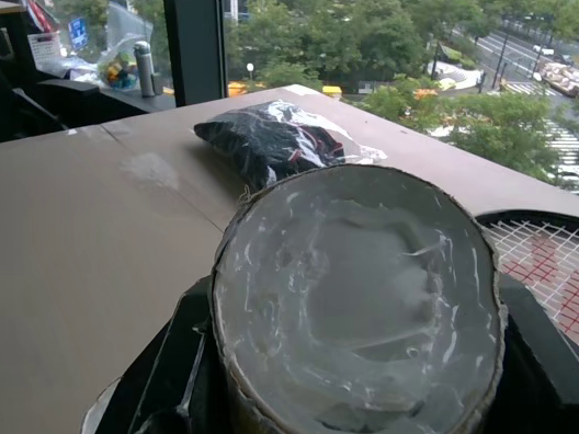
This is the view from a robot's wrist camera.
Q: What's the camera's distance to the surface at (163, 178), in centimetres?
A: 52.4 centimetres
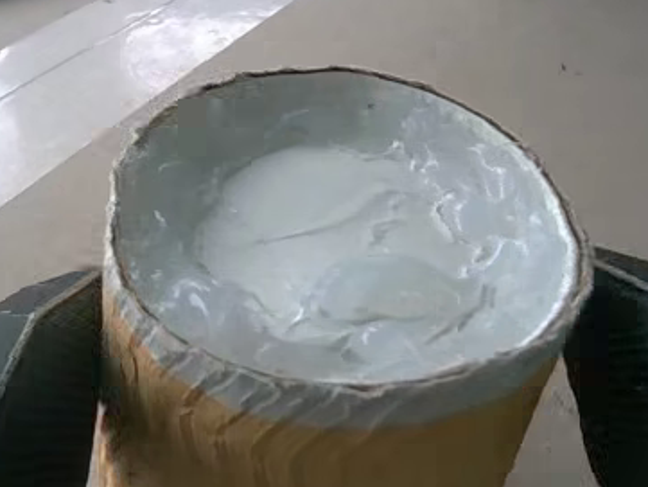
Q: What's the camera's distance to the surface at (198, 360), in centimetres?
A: 6.7 centimetres
